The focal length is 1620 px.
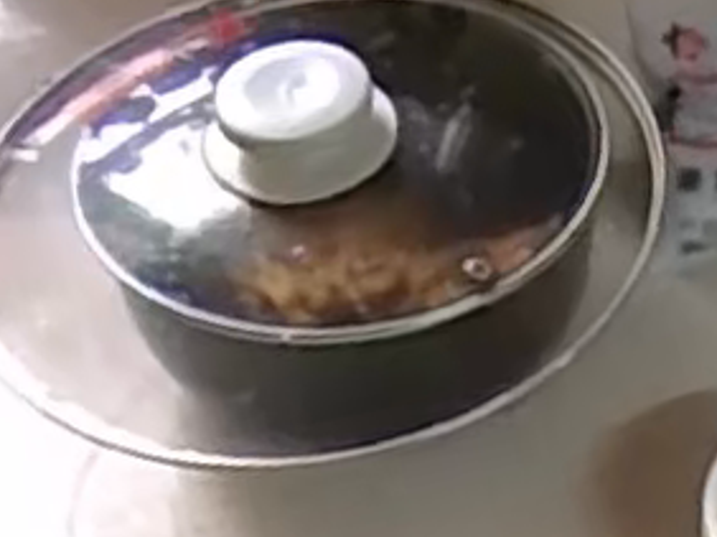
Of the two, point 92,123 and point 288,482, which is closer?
point 288,482

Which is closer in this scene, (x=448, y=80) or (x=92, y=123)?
(x=448, y=80)

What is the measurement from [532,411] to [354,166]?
0.154m

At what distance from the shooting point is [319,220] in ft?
2.345

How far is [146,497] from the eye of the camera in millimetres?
747

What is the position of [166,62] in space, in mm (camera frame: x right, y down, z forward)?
(-97, -105, 830)

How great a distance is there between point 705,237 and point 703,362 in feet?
0.253

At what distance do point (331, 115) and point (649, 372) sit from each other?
0.210m

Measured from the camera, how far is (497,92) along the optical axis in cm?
81.2

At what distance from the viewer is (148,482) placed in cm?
75.0

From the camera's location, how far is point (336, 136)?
2.254 ft

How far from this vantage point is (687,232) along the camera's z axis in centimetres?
81.6

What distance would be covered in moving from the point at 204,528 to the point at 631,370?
21.6 centimetres

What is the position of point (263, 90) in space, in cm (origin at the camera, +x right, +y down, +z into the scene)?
(-4.0, -7.6, 69.4)

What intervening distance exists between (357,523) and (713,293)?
0.227m

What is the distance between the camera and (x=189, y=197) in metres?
0.831

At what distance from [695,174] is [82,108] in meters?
0.318

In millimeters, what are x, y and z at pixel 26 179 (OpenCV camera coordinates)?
(-179, -48, 896)

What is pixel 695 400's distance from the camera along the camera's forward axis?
761 millimetres

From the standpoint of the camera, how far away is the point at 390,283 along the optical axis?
0.786m
